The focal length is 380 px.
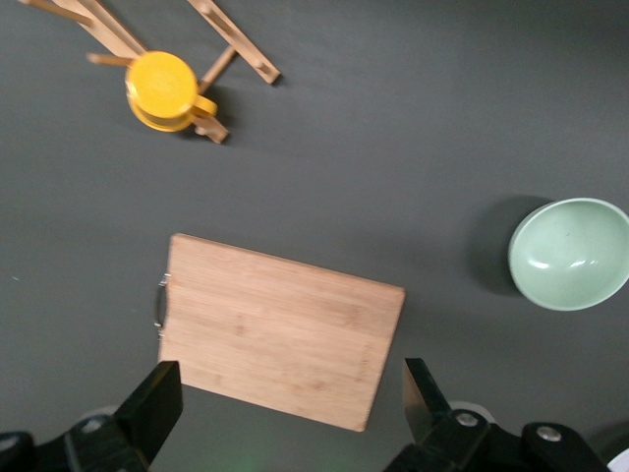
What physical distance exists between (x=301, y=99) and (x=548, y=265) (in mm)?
378

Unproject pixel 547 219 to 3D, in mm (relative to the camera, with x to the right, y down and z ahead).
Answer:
(284, -25, 466)

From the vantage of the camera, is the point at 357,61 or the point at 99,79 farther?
the point at 99,79

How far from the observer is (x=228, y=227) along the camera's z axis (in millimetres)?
533

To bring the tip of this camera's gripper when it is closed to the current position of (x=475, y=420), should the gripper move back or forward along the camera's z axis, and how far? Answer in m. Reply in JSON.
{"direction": "back", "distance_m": 0.060}

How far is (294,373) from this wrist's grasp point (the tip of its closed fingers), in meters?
0.42

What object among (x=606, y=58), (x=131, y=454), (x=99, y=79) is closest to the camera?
(x=131, y=454)

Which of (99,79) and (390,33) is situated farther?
(99,79)

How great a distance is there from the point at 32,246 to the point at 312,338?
0.45m

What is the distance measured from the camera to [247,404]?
1.976 ft

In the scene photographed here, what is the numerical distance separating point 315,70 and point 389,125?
0.372 feet

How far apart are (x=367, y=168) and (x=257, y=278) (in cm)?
21.2

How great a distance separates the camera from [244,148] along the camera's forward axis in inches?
19.80

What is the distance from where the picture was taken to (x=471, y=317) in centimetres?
52.2

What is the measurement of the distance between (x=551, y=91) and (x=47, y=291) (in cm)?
76.2

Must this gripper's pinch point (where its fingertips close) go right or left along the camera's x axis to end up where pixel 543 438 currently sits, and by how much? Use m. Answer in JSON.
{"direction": "right", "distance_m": 0.067}

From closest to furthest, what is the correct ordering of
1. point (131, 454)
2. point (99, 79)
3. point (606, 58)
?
point (131, 454), point (606, 58), point (99, 79)

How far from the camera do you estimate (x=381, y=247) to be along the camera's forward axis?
513 mm

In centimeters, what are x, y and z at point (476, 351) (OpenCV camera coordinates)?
(22.3, 15.7, 53.3)

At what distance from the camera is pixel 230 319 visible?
0.56 metres

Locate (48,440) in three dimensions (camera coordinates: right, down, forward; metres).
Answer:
(-0.481, 0.357, 0.676)

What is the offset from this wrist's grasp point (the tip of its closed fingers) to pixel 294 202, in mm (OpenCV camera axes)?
(-21, -113, 348)

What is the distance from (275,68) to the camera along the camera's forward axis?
47.2 centimetres

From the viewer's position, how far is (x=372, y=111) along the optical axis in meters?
0.47

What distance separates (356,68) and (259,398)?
48.8 cm

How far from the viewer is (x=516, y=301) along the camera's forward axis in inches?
20.03

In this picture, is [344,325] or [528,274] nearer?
[528,274]
